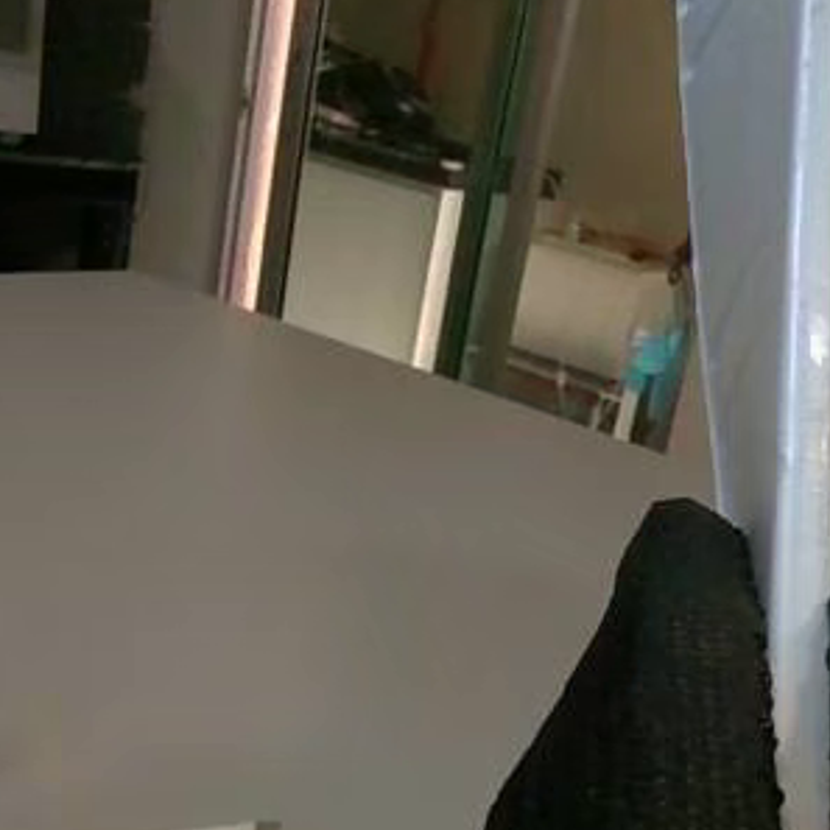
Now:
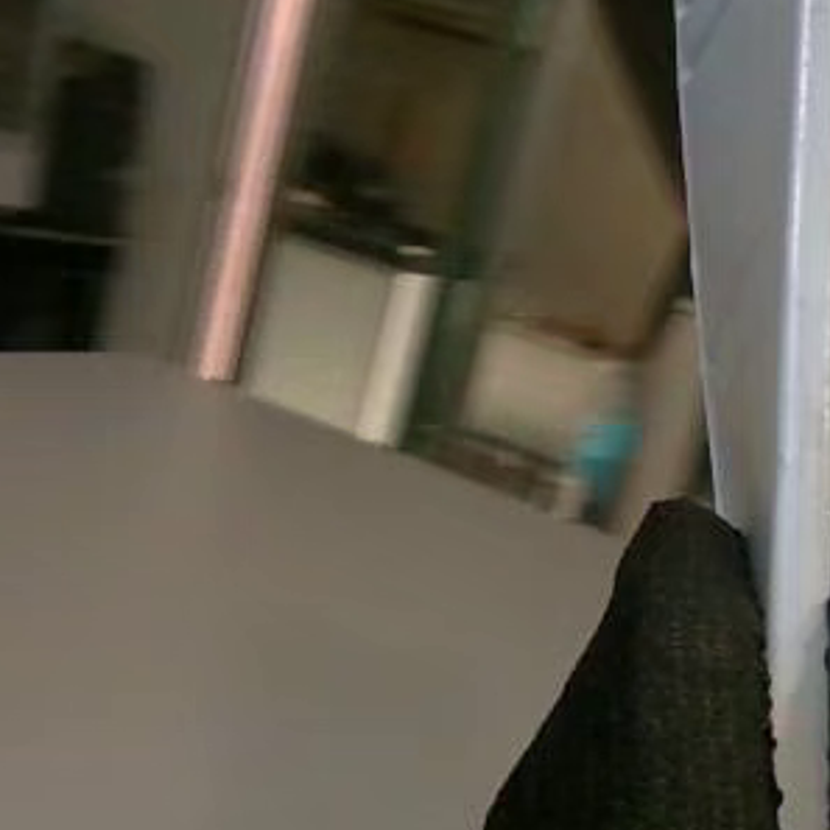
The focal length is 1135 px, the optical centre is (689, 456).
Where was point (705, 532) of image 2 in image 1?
on the gripper
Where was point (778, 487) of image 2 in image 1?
moved
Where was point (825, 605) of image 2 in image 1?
moved
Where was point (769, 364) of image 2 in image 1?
moved
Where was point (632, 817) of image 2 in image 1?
on the gripper
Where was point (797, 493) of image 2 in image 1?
moved
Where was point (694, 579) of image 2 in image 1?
on the gripper
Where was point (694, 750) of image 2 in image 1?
on the gripper
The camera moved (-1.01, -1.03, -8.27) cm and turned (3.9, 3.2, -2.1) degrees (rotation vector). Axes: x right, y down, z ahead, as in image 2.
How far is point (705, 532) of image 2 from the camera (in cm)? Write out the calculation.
Match in image 1: it moves with the camera, so can't triangulate
Estimated depth ≈ 7.9 cm
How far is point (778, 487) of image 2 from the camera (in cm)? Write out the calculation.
Match in image 1: it moved, so can't triangulate
Estimated depth ≈ 8.3 cm
